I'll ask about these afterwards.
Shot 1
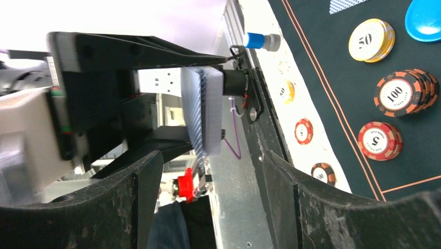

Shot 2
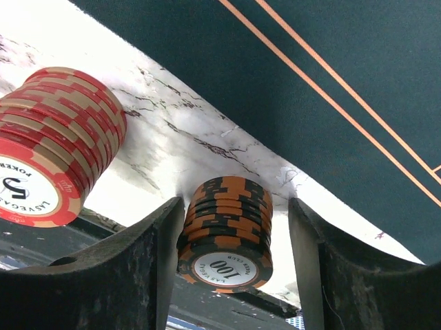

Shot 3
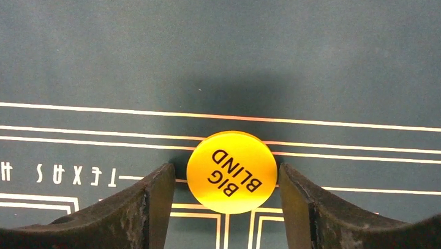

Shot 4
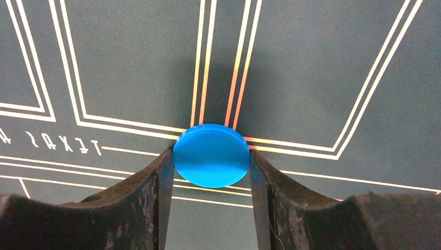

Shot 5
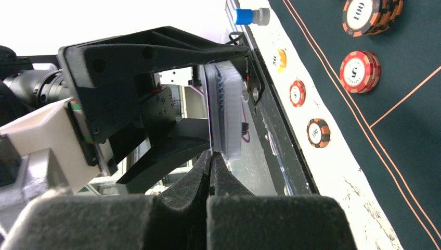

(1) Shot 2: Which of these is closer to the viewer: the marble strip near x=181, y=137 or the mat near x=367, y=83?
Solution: mat
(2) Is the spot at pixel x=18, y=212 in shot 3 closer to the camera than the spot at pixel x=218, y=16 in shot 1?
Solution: Yep
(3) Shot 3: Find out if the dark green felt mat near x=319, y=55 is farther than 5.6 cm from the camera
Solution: Yep
